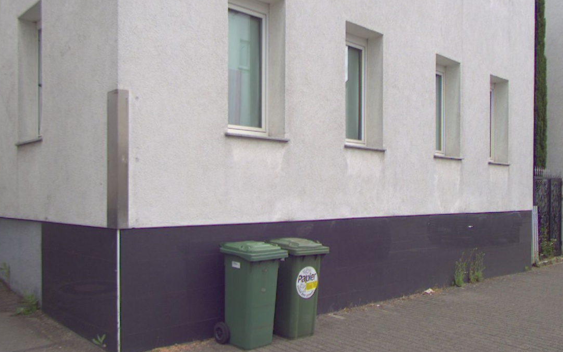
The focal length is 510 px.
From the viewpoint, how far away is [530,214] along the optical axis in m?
10.2

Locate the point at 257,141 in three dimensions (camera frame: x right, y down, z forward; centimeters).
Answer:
(-25, -34, 534)

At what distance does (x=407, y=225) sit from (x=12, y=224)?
5205mm

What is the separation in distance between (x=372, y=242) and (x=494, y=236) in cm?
351

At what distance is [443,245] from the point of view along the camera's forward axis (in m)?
7.87

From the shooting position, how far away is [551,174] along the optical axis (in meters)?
12.8

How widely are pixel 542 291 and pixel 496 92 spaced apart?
150 inches

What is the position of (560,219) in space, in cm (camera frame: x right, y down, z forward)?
(646, 97, 1221)

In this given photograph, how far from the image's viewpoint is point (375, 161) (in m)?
6.76

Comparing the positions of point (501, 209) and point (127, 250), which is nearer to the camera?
point (127, 250)

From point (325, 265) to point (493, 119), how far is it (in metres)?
5.45

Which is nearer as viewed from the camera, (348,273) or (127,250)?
(127,250)

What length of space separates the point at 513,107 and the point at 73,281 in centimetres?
846

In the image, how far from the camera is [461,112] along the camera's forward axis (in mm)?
8407

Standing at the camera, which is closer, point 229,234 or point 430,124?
point 229,234

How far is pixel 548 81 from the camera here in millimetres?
12911

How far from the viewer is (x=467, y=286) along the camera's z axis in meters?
7.97

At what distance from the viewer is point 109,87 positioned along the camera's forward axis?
14.4 ft

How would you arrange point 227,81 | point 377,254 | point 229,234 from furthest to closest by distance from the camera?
point 377,254 > point 227,81 > point 229,234

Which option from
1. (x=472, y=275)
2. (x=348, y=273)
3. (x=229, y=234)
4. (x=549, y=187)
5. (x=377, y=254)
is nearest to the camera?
(x=229, y=234)

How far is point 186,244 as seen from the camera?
15.3 feet

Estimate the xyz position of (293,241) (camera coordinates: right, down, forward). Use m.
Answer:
(0.12, 0.61, 4.99)

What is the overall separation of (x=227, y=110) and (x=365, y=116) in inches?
97.6
